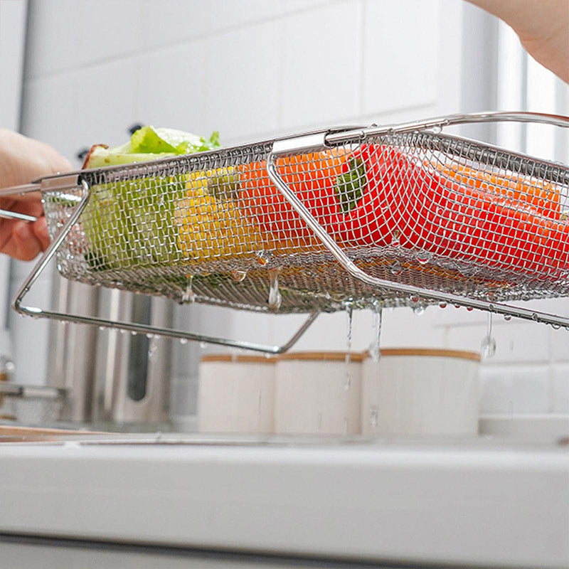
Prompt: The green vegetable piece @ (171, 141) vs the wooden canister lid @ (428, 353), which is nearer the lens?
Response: the green vegetable piece

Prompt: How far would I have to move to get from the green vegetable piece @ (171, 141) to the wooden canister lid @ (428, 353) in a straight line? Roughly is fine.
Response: 0.45 meters

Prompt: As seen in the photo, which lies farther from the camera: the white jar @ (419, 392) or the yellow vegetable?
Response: the white jar

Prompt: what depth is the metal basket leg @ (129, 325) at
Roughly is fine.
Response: 0.97 meters

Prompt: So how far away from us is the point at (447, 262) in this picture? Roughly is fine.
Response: 0.85 meters

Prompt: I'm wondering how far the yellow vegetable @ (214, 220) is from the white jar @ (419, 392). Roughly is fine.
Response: 0.50 meters

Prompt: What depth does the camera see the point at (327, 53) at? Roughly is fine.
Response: 1.68 meters

